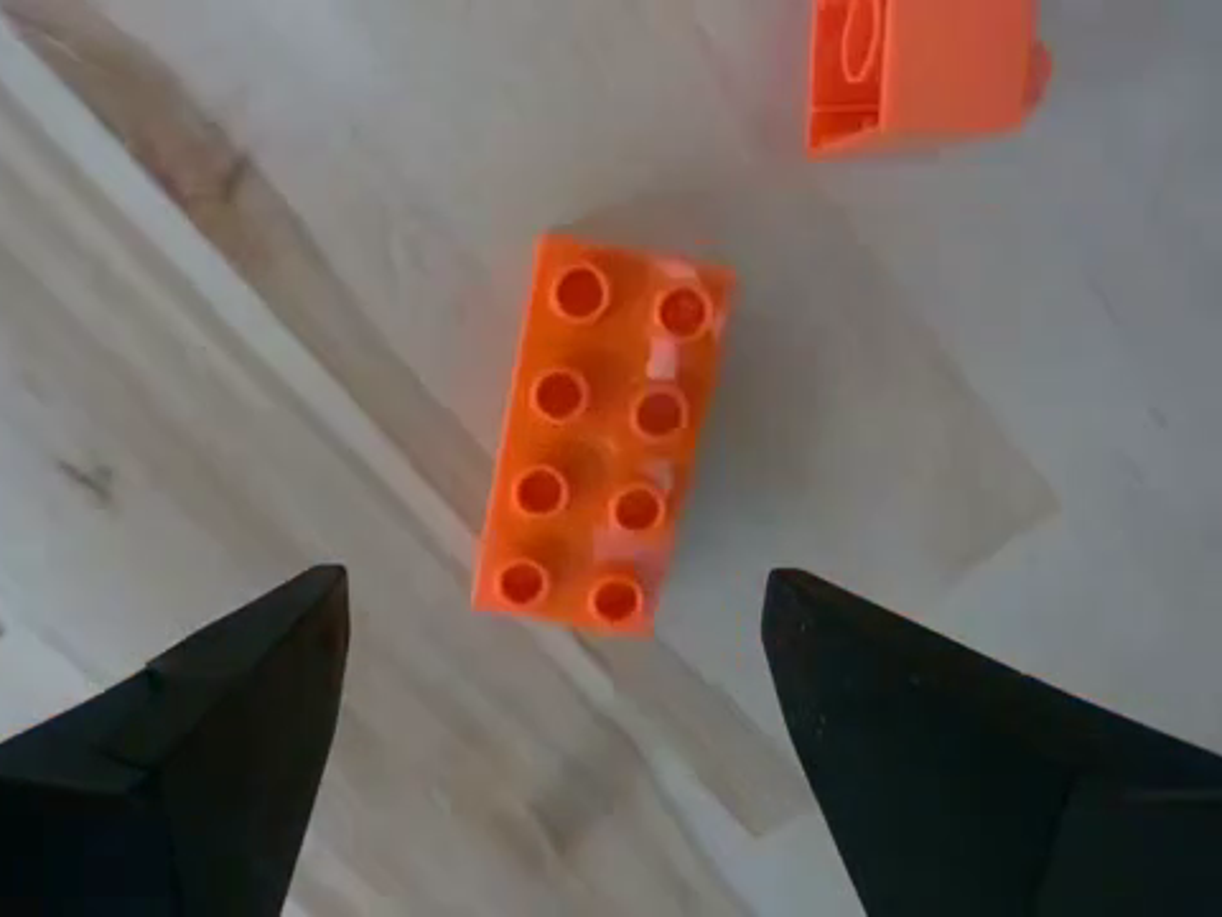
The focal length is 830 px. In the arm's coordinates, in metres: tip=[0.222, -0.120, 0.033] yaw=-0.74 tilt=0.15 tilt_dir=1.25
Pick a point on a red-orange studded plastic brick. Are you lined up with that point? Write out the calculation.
Red-orange studded plastic brick: pixel (599, 436)
Spot straight below the gripper: (570, 550)
Gap right in the image ≈ 0.004 m
Gap up in the image ≈ 0.019 m
Image right, in the arm's axes = (cos(yaw), sin(yaw)) = (cos(-0.74), sin(-0.74)) = (0.738, -0.674)
Image up, in the arm's axes = (-sin(yaw), cos(yaw)) = (0.674, 0.738)
Move = gap right * image right + gap up * image up = 0.004 * (0.738, -0.674) + 0.019 * (0.674, 0.738) = (0.016, 0.011) m
Goal = tip + move = (0.222, -0.120) + (0.016, 0.011) = (0.238, -0.109) m
Length of the move = sqrt(0.016^2 + 0.011^2) = 0.019 m
Lined up (within 0.02 m)? 0.019 < 0.02, so yes
